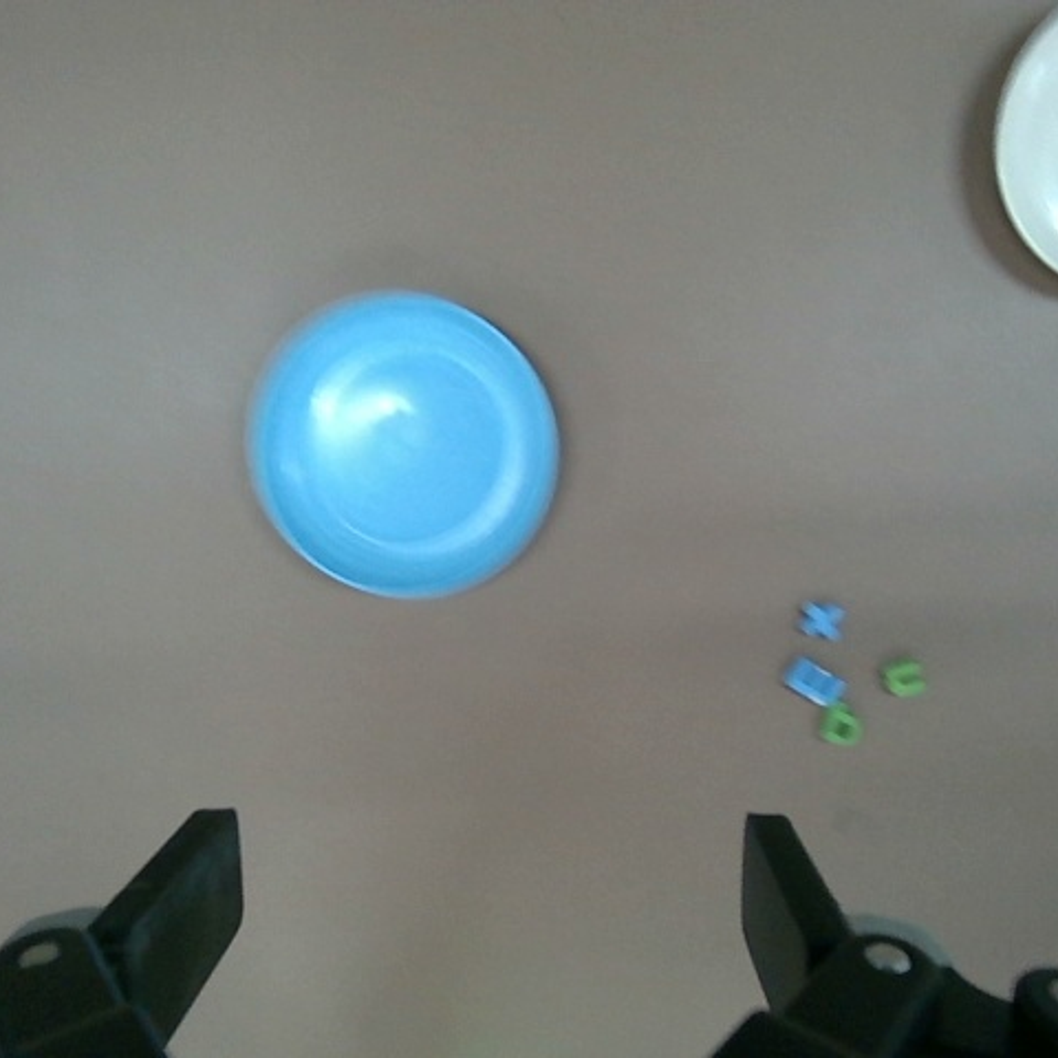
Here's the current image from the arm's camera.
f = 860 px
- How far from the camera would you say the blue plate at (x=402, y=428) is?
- That's 0.587m.
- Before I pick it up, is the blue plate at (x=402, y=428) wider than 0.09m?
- Yep.
